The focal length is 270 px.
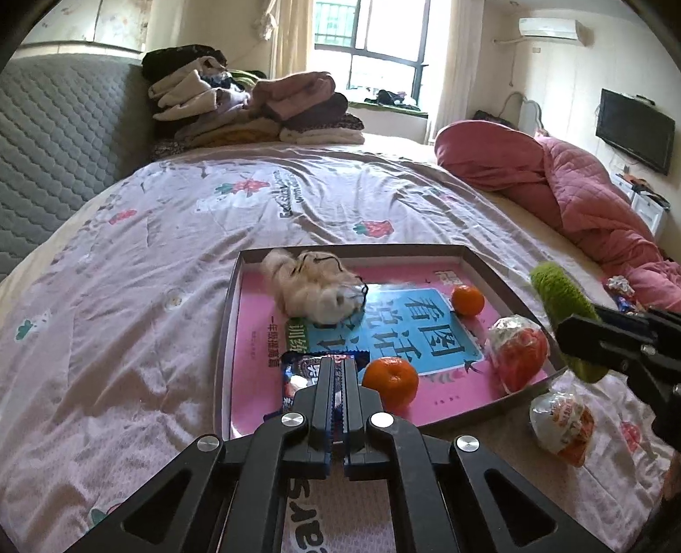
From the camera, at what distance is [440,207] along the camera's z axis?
53.9cm

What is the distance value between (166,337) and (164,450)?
11.1cm

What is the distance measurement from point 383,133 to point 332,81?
72.15 inches

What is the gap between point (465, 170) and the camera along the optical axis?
2.530ft

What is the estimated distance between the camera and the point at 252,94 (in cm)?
99.1

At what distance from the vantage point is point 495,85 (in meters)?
2.225

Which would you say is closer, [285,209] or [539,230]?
[285,209]

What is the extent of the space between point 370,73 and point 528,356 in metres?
3.650

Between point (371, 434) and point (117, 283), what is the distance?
1.153 feet

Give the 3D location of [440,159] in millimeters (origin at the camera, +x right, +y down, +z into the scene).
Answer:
(346, -412, 840)

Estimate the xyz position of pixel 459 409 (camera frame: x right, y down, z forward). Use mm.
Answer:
(94, 103, 181)

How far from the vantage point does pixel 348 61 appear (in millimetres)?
2557

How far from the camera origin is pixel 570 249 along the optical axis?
52.2 cm

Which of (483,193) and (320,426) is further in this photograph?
(483,193)

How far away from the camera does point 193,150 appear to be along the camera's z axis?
0.970 metres

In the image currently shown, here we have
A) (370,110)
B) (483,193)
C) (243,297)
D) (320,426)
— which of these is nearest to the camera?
(320,426)

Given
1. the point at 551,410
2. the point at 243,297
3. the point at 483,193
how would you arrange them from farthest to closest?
the point at 483,193
the point at 243,297
the point at 551,410

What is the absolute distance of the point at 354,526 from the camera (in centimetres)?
11.1

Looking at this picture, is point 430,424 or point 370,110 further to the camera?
point 370,110

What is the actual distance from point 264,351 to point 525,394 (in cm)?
22.2

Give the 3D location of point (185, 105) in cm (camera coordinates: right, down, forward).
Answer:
(-65.1, -74.2, 85.1)

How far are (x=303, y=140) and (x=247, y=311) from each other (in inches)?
39.24

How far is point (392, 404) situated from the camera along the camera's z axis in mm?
167
